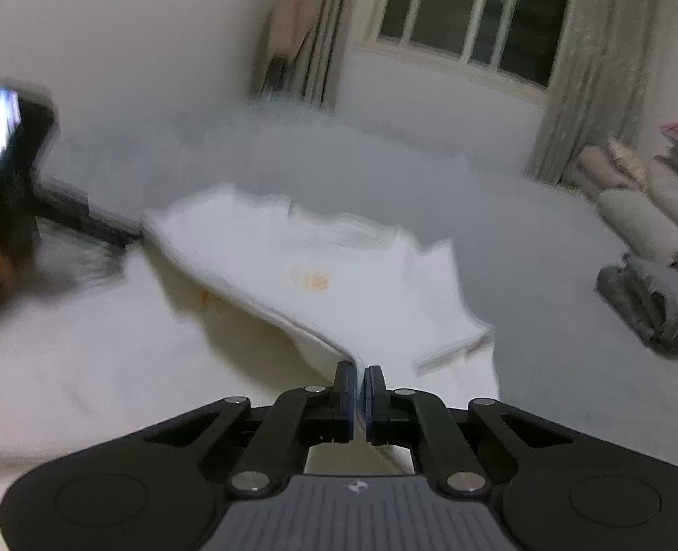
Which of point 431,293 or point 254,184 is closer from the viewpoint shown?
point 431,293

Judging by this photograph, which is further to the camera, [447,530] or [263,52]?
[263,52]

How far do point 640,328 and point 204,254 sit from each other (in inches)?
21.40

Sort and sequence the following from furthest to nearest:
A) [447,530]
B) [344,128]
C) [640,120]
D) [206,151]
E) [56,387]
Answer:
[640,120] → [344,128] → [206,151] → [56,387] → [447,530]

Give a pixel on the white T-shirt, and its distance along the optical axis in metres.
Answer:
(335, 280), 0.334 metres

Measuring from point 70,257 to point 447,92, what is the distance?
2.438m

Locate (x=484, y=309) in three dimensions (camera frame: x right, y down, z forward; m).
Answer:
(0.154, 0.035, 0.366)

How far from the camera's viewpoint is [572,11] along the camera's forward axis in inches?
61.86

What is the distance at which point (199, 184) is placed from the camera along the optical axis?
516mm

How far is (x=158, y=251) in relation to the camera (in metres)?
0.328

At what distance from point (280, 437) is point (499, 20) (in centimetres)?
284.9

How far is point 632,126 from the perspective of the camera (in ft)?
5.789

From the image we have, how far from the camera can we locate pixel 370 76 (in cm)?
223.9

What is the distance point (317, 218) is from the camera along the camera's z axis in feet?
1.586

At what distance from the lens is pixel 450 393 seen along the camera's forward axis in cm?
23.4

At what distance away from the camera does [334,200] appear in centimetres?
55.8

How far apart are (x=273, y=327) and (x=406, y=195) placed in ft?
1.512

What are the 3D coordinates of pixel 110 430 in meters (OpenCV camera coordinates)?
(-0.132, 0.087, 0.165)
